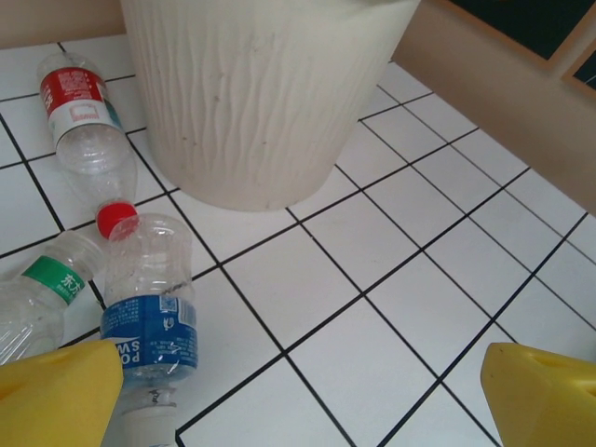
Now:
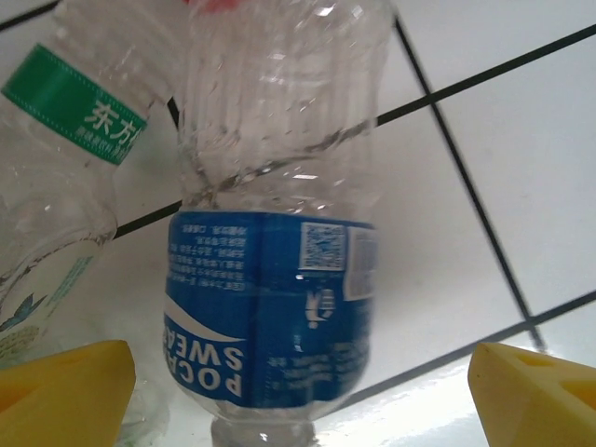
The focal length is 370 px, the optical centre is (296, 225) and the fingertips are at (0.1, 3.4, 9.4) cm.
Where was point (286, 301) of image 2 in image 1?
[155, 321]
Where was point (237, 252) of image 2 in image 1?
[135, 308]
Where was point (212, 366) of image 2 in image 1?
[126, 352]
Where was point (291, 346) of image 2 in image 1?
[158, 336]
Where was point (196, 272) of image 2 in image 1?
[118, 321]
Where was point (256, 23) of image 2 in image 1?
[136, 240]
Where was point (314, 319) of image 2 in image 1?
[166, 327]
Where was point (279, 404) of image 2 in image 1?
[155, 360]
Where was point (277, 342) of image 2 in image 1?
[152, 335]
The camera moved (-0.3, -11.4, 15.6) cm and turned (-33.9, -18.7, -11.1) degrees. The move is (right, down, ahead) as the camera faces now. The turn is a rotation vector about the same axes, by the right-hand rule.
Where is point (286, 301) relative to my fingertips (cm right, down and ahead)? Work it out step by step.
Same point in image 1: (155, 321)
Lens distortion: small
Without the rotation = (155, 321) rotated by (33.9, 18.7, 11.1) degrees = (288, 78)
Parallax in y = 78 − 301 = -223 px
Pixels from centre = 78 − 225 = -147 px
Depth = (focal length × move down − pixels from centre × move ahead) ÷ parallax = (370 × (-11.4) − (-147) × 15.6) ÷ (-223) = (-4218 − (-2293.2)) ÷ (-223) = -1924.8 ÷ (-223) = 8.6 cm
Right of the camera = (x − centre x) × depth ÷ focal length = (286 − 296) × 8.6 ÷ 370 = -0.2 cm
Down from the camera = (y − centre y) × depth ÷ focal length = (301 − 225) × 8.6 ÷ 370 = 1.8 cm
From the fingertips = (right, down, depth) − fingertips = (-0.2, 1.8, 8.6) − (0.1, 3.4, 9.4) = (-0.3, -1.6, -0.8) cm
Would the fingertips close on that exact spot? maybe
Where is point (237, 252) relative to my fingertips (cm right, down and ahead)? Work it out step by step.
Same point in image 1: (135, 308)
Lens distortion: small
Without the rotation = (135, 308) rotated by (33.9, 18.7, 11.1) degrees = (271, 62)
Parallax in y = 62 − 252 = -190 px
Pixels from centre = 62 − 225 = -163 px
Depth = (focal length × move down − pixels from centre × move ahead) ÷ parallax = (370 × (-11.4) − (-163) × 15.6) ÷ (-190) = (-4218 − (-2542.8)) ÷ (-190) = -1675.2 ÷ (-190) = 8.8 cm
Right of the camera = (x − centre x) × depth ÷ focal length = (237 − 296) × 8.8 ÷ 370 = -1.4 cm
Down from the camera = (y − centre y) × depth ÷ focal length = (252 − 225) × 8.8 ÷ 370 = 0.6 cm
From the fingertips = (right, down, depth) − fingertips = (-1.4, 0.6, 8.8) − (0.1, 3.4, 9.4) = (-1.5, -2.8, -0.6) cm
Would the fingertips close on that exact spot? no
